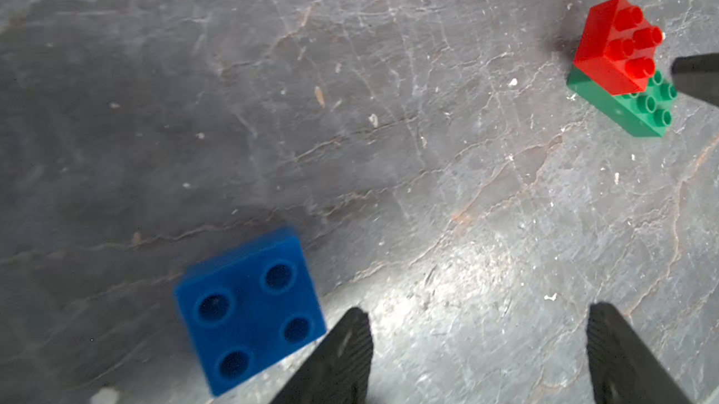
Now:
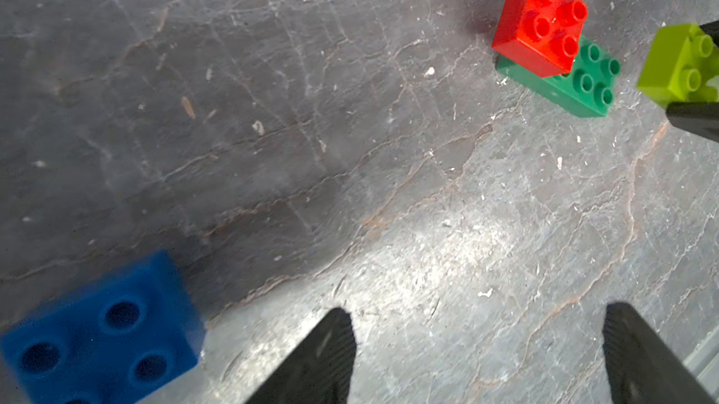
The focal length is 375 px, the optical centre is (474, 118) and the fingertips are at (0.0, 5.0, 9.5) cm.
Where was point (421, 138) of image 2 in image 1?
[503, 143]
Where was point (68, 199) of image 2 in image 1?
[220, 170]
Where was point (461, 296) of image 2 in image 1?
[530, 298]
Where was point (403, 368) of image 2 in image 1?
[479, 362]
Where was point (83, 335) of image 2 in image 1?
[246, 291]
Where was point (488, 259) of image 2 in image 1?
[554, 264]
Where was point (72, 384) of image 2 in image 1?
[235, 336]
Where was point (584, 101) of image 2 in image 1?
[647, 121]
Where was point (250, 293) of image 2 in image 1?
[357, 274]
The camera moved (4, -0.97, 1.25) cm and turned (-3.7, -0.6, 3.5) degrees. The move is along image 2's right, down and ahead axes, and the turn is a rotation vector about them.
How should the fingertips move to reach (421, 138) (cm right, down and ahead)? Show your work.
Same point in image 1: (503, 143)
Lens distortion: small
Without the rotation = (503, 143) rotated by (3.7, 0.6, -3.5) degrees = (508, 117)
Shift in x = 508 - 421 = 87 px
Pixels from centre = 508 - 474 = 34 px
Depth = (focal length * move right - pixels from centre * move ahead) / shift = (375 * 4 - 34 * 1.25) / 87 = (1500 - 42.5) / 87 = 1457.5 / 87 = 16.8 cm
Right of the camera = (x - centre x) * depth / focal length = (421 - 474) * 16.8 / 375 = -2.4 cm
Down from the camera = (y - centre y) * depth / focal length = (138 - 118) * 16.8 / 375 = 0.9 cm
From the fingertips = (right, down, depth) - fingertips = (-2.4, 0.9, 16.8) - (0.0, 5.0, 9.5) = (-2.4, -4.1, 7.3) cm
Between the fingers? no
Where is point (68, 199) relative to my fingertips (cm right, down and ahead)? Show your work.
Same point in image 1: (220, 170)
Lens distortion: small
Without the rotation = (220, 170) rotated by (3.7, 0.6, -3.5) degrees = (231, 160)
Shift in x = 231 - 68 = 163 px
Pixels from centre = 231 - 474 = -243 px
Depth = (focal length * move right - pixels from centre * move ahead) / shift = (375 * 4 - (-243) * 1.25) / 163 = (1500 - (-303.75)) / 163 = 1803.75 / 163 = 11.1 cm
Right of the camera ≈ -12.1 cm
Down from the camera ≈ 2.2 cm
From the fingertips = (right, down, depth) - fingertips = (-12.1, 2.2, 11.1) - (0.0, 5.0, 9.5) = (-12.1, -2.8, 1.6) cm
Between the fingers? no
